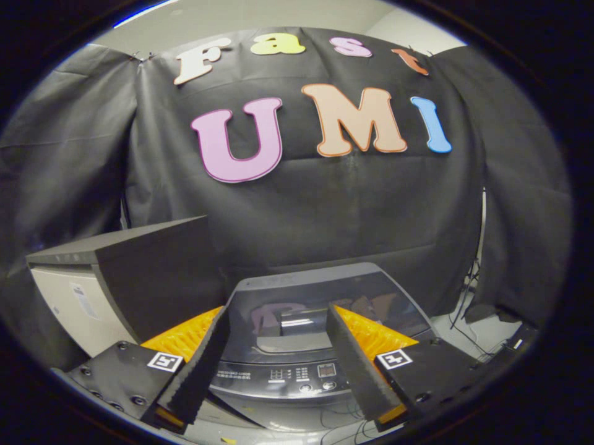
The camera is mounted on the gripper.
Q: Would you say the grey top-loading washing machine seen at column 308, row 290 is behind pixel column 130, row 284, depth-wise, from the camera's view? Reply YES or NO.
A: YES.
